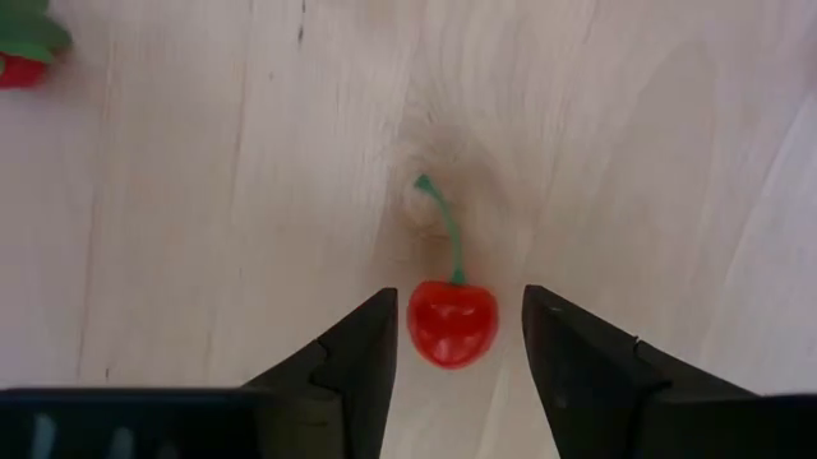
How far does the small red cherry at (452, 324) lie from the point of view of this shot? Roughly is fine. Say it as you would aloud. ten centimetres
